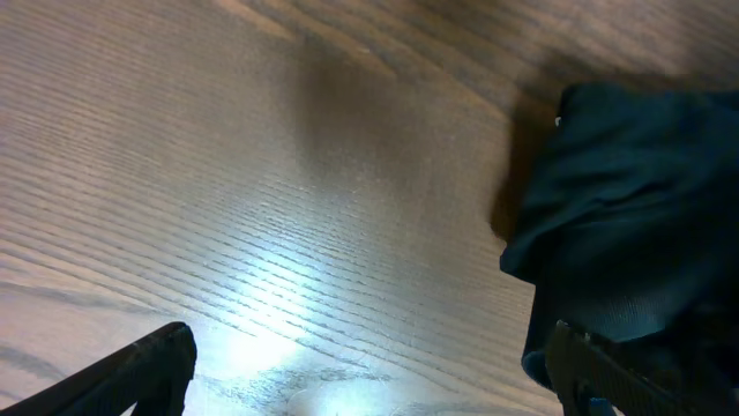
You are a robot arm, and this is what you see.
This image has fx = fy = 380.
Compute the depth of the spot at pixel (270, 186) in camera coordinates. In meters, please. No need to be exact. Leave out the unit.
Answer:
0.23
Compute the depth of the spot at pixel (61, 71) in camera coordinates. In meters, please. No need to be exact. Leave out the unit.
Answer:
0.21
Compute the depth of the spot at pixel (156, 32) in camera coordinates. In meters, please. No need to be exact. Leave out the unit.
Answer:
0.21
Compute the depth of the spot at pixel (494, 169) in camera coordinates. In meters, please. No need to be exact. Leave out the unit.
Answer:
0.24
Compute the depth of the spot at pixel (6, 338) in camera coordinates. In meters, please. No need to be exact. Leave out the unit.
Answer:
0.23
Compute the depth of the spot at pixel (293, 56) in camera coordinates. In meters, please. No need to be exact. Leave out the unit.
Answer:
0.22
